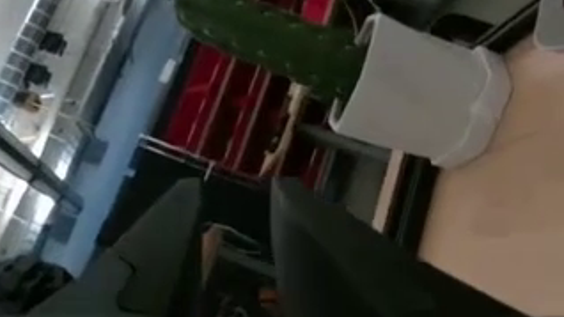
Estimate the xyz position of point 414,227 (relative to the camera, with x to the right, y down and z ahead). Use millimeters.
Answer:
(139, 73, 669)

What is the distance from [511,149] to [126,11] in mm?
4286

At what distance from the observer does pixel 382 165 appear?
146.61 inches

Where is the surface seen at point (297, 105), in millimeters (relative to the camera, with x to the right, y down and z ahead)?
(77, -319, 3468)

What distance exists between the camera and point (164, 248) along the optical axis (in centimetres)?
7.5

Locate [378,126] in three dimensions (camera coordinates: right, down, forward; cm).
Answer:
(9.1, -3.3, 58.8)

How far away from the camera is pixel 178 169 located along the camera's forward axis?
3.913 metres

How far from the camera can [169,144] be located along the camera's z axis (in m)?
3.837

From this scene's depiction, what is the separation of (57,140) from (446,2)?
2867mm

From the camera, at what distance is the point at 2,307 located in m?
0.469

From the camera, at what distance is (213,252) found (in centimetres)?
270.5

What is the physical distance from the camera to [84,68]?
429.0cm

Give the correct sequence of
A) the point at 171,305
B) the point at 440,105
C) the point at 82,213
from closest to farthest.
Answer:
the point at 171,305, the point at 440,105, the point at 82,213

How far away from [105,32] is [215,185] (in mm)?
1586

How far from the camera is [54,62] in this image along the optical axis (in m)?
4.106

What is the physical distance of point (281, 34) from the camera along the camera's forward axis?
1.934ft

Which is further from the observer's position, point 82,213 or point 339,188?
point 82,213

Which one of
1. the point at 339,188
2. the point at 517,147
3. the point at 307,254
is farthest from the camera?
the point at 339,188

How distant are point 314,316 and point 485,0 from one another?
3.309 metres

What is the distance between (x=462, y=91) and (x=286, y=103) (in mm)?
3154

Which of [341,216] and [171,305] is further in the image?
[341,216]

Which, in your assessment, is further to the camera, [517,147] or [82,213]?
[82,213]

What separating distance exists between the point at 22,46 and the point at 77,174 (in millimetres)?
1241
